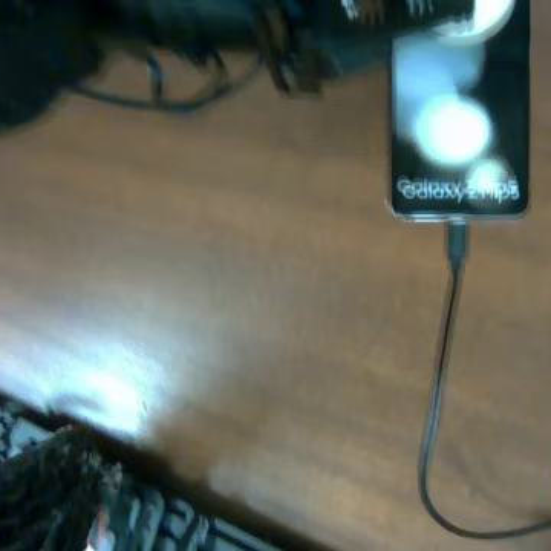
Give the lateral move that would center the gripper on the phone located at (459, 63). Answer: Roughly 5.9 cm right.
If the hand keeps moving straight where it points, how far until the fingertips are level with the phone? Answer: Around 19.5 cm forward.
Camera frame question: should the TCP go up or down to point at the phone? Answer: Needs to go up.
